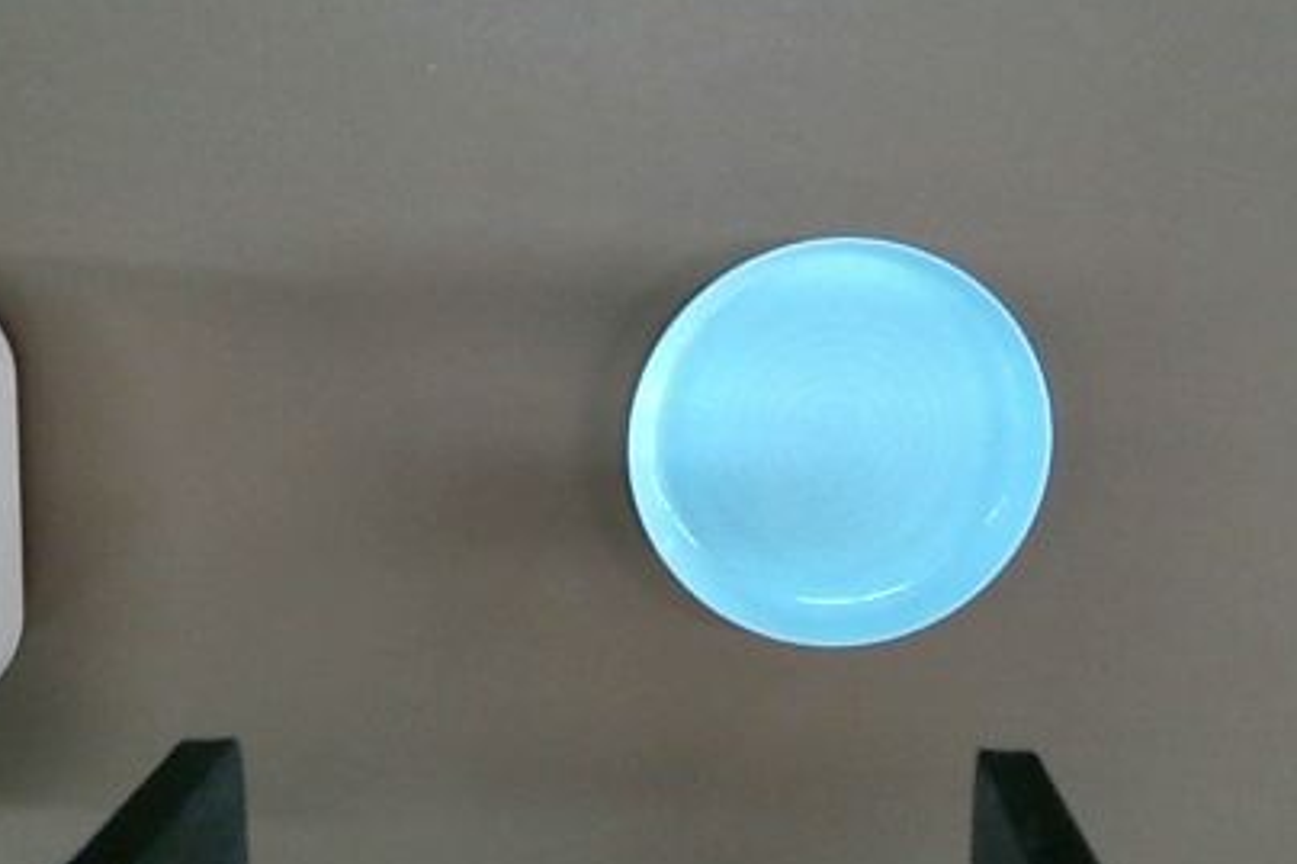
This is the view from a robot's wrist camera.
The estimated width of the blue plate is 19 cm.
